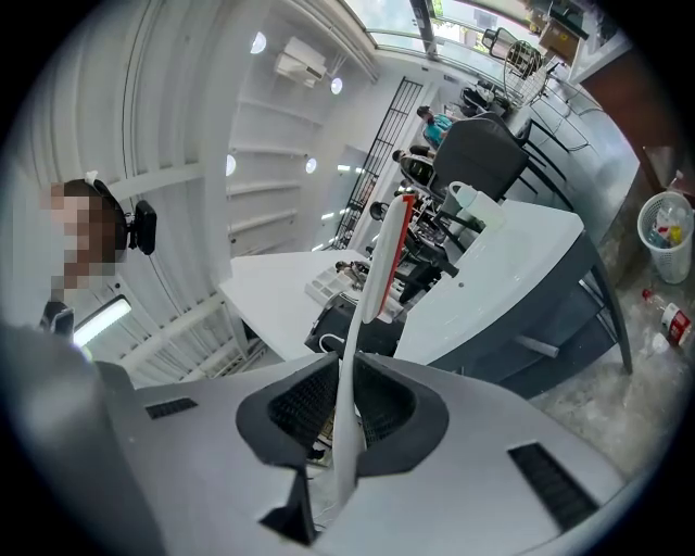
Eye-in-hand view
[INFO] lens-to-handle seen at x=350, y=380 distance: 9.9 cm
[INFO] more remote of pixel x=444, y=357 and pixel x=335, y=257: Pixel x=335, y=257
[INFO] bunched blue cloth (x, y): Not found
